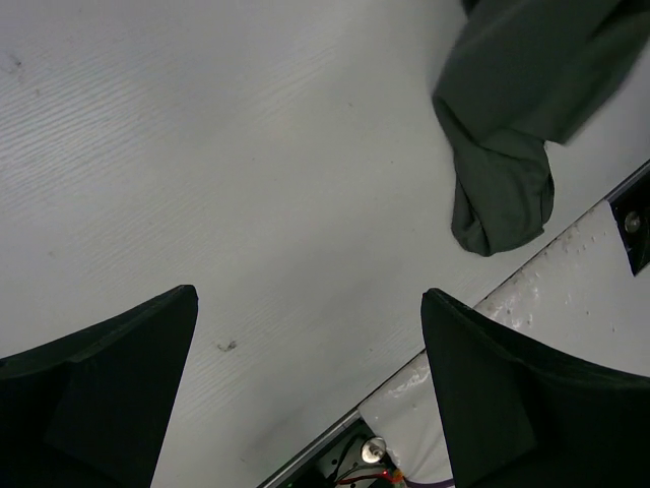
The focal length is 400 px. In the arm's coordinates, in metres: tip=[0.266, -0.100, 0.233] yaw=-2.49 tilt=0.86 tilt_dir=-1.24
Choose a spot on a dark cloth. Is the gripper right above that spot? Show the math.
Dark cloth: at (533, 65)
Going straight down, the gripper lands at: (230, 249)
Offset right in the picture ~ 0.263 m
Offset up in the picture ~ 0.168 m
Picture right, in the arm's axes = (cos(yaw), sin(yaw)) = (cos(-2.49), sin(-2.49)) = (-0.795, -0.606)
Picture up, in the arm's axes = (-sin(yaw), cos(yaw)) = (0.606, -0.795)
Move = offset right * picture right + offset up * picture up = 0.263 * (-0.795, -0.606) + 0.168 * (0.606, -0.795) = (-0.107, -0.293) m
New position = tip + move = (0.266, -0.100) + (-0.107, -0.293) = (0.159, -0.393) m
Distance to move = sqrt((-0.107)**2 + (-0.293)**2) = 0.312 m
Lined up (within 0.02 m)? 0.312 >= 0.02, so no
